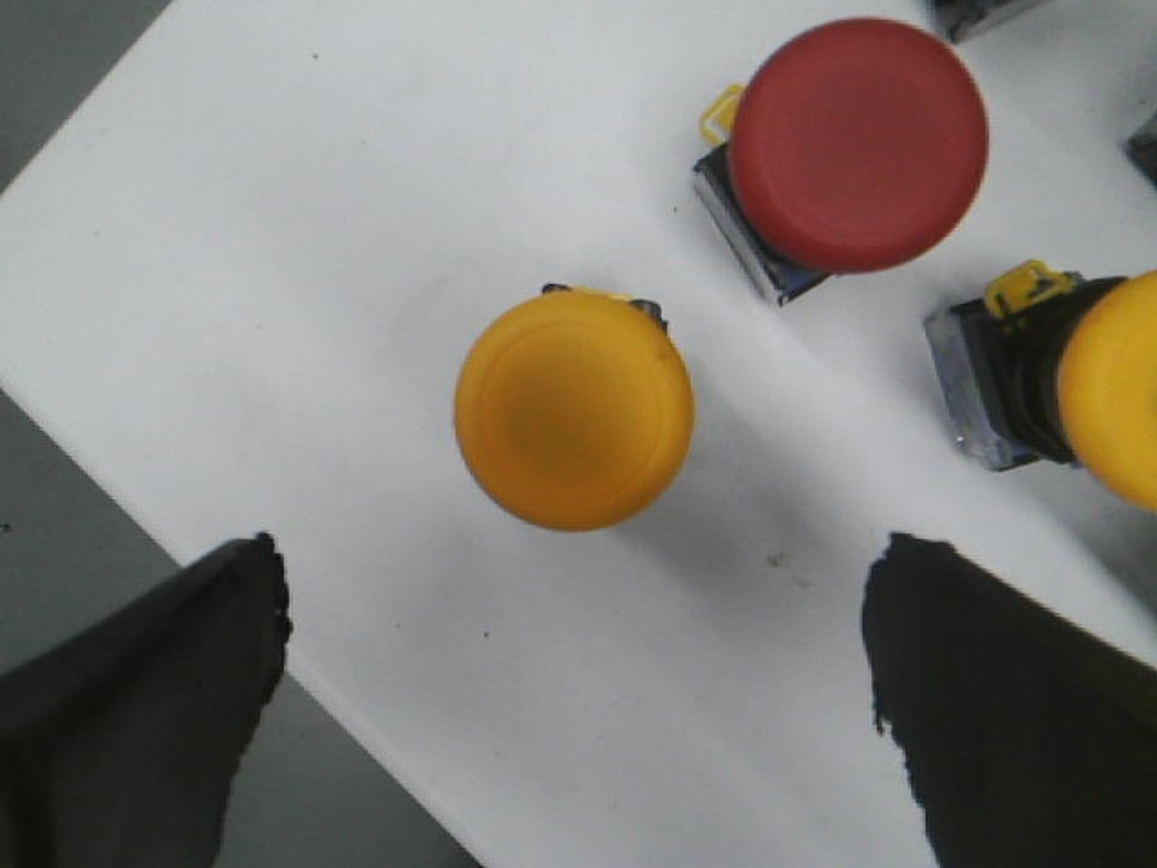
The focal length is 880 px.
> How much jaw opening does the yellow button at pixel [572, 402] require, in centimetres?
3.8 centimetres
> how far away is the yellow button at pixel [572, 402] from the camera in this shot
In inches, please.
5.4 inches
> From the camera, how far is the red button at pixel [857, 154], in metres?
0.134 metres
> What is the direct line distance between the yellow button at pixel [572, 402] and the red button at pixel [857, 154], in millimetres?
57 millimetres
